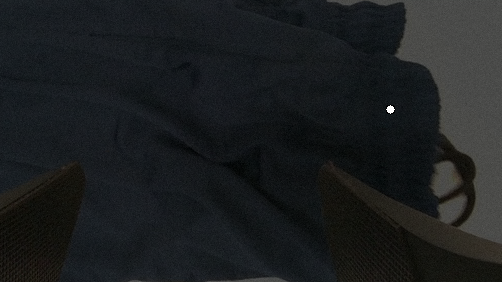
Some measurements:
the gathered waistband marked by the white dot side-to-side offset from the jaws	9.5 cm to the right
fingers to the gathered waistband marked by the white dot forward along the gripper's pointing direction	5.4 cm
